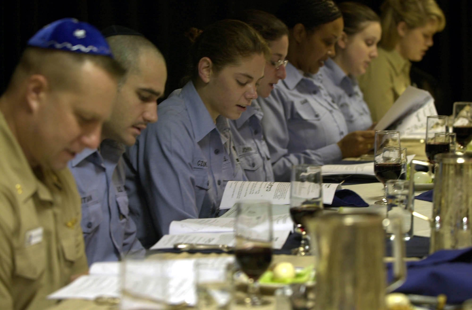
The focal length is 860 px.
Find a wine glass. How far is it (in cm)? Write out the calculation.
Pixel: (253, 244)
Edge pixels: (253, 200), (253, 305)
Span in pixels = 305 - 200 = 105 px
True span ≈ 20.1 cm
Distance from the camera = focal length · true span / span in pixels = 860 · 20.1 / 105 = 164.6 cm
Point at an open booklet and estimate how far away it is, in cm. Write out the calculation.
Pixel: (221, 231)
Edge pixels: (150, 248), (293, 224)
Span in pixels = √((293 - 150)² + (248 - 224)²) = 145 px
True span ≈ 35.0 cm
Distance from the camera = focal length · true span / span in pixels = 860 · 35.0 / 145 = 207.6 cm
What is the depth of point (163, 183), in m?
2.450
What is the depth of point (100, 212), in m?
2.195
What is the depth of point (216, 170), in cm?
269.5
